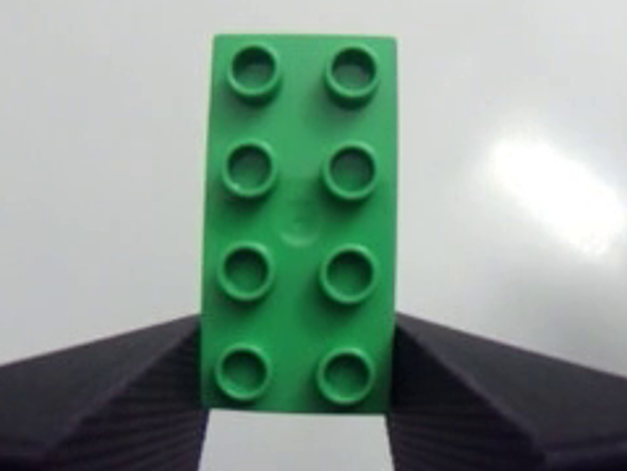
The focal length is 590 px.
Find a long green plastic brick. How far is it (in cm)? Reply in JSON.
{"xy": [299, 226], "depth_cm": 9.4}
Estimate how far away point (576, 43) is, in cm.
32.2
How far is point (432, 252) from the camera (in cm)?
27.0
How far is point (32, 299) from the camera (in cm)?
27.2
